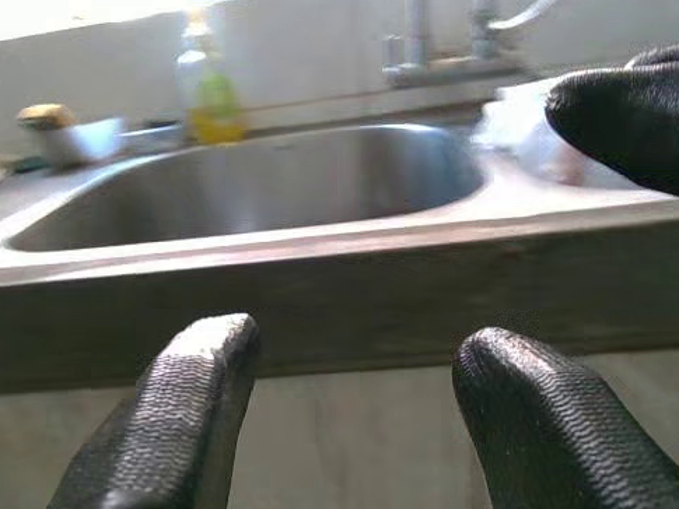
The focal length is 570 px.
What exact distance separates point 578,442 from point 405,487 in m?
0.40

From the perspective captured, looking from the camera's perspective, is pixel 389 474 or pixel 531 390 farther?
pixel 389 474

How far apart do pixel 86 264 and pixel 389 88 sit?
0.59m

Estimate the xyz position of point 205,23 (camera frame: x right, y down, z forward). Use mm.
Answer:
(-189, -324, 803)

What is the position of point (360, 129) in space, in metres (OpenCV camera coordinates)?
(0.028, -0.176, 0.814)

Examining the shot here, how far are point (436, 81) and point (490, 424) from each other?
2.320 feet

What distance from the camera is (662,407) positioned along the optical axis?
38.6 centimetres

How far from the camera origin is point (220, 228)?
2.832 feet

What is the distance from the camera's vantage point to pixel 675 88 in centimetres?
14.6

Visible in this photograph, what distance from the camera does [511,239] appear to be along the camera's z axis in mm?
332

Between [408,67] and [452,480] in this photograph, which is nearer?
[452,480]

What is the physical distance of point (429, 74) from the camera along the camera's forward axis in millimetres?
736

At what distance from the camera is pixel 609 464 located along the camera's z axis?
0.200 ft

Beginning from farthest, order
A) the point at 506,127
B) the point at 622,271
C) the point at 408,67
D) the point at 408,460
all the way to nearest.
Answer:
the point at 408,67 > the point at 506,127 > the point at 408,460 > the point at 622,271

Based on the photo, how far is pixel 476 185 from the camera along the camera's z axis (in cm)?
53.2

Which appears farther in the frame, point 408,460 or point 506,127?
point 506,127

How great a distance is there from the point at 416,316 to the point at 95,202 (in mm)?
485

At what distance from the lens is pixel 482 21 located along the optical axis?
0.71 meters

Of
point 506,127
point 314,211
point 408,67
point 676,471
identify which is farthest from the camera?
point 314,211

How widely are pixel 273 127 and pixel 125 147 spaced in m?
0.22

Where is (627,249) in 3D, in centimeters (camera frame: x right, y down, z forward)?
(16.4, -0.3, 33.0)

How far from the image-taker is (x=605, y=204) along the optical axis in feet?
1.20

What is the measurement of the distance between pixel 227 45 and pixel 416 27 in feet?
0.96
